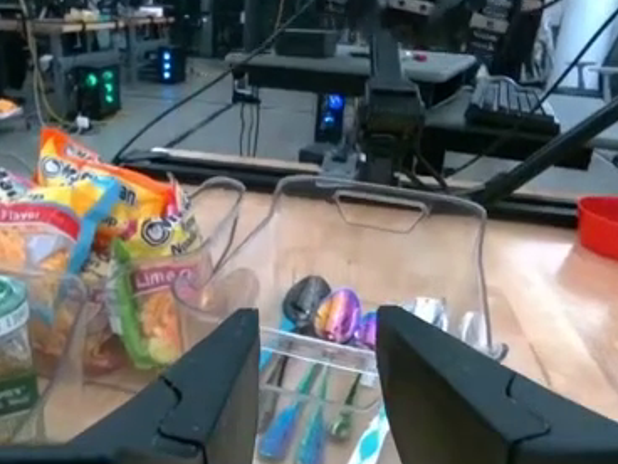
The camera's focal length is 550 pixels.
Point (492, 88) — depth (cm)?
Maybe 120.1 cm.
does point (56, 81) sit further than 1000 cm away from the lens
no
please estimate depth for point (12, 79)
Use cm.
That's 447.3 cm.
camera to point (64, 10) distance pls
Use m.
Point (64, 10) sits about 4.511 m away.
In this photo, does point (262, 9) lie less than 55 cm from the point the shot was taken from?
no
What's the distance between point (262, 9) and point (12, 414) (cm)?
I'd say 111.6 cm.
